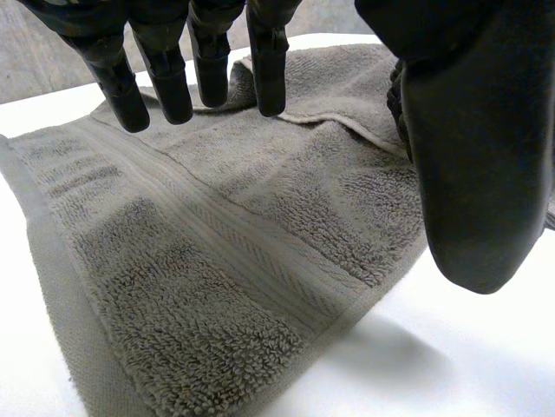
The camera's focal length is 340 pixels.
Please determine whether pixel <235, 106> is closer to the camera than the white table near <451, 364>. No.
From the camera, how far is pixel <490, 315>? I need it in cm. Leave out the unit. 13.1
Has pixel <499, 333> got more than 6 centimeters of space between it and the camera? Yes.
